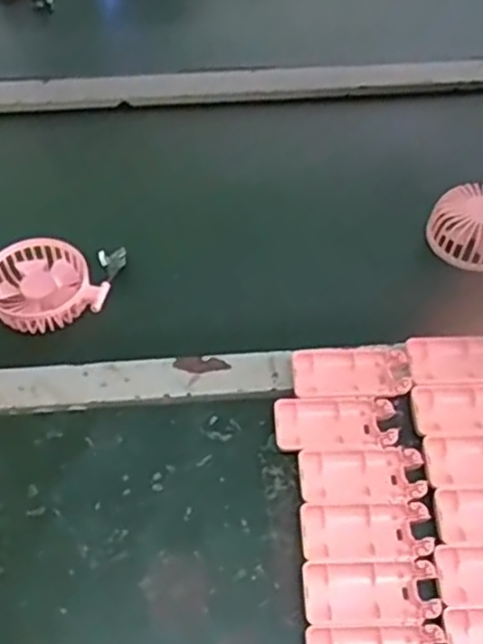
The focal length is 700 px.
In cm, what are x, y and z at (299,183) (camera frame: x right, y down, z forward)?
(7.7, -17.9, 98.0)

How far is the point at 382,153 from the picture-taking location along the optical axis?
35.91 inches

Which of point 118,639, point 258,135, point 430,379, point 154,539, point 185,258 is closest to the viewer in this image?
point 118,639

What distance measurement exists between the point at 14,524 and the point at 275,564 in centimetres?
19.8

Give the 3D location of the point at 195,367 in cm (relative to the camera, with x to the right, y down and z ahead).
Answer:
(-3.8, 4.0, 58.6)

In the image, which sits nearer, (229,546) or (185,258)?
(229,546)

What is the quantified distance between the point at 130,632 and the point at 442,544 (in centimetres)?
23.2

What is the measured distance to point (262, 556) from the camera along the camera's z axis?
0.492 m

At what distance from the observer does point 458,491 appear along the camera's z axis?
51.5cm

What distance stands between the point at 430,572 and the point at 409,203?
0.575 m

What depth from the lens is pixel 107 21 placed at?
1.072 metres

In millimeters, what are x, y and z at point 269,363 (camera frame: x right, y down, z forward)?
(24, 36, 589)

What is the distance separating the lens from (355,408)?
55.8cm

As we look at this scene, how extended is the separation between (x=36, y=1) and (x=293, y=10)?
37.4 centimetres

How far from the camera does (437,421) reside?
21.87 inches

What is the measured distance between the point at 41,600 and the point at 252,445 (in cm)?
19.7

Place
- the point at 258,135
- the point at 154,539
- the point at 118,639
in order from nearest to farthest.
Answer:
the point at 118,639, the point at 154,539, the point at 258,135

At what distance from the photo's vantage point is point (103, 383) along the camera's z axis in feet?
1.896

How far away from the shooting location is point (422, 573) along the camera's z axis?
476 millimetres

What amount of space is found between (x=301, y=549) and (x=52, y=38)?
0.870 meters

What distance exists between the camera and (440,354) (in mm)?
585

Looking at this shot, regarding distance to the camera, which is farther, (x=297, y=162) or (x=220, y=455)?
(x=297, y=162)
